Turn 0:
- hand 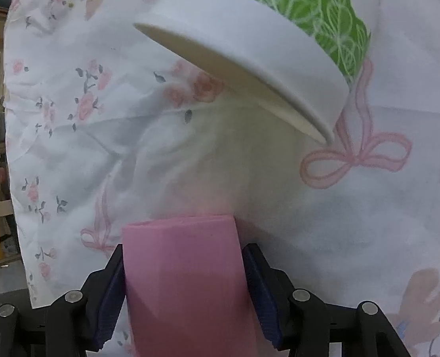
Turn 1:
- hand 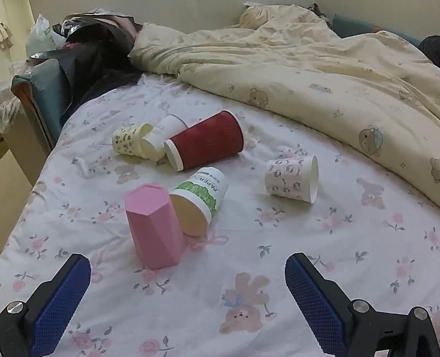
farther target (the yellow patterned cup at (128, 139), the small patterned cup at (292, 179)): the yellow patterned cup
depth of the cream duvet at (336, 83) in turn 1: 53.2 centimetres
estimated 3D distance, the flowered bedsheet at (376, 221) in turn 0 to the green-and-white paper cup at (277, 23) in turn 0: 8.4 centimetres
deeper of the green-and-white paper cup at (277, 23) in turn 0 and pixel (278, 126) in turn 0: pixel (278, 126) in turn 0
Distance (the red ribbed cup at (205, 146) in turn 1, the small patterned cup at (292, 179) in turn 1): 16.1 centimetres
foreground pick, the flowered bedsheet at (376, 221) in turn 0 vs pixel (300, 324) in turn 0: pixel (300, 324) in turn 0
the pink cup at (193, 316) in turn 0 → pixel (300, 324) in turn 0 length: 3.9 centimetres
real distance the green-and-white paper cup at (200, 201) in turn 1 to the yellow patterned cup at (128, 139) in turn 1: 22.5 centimetres
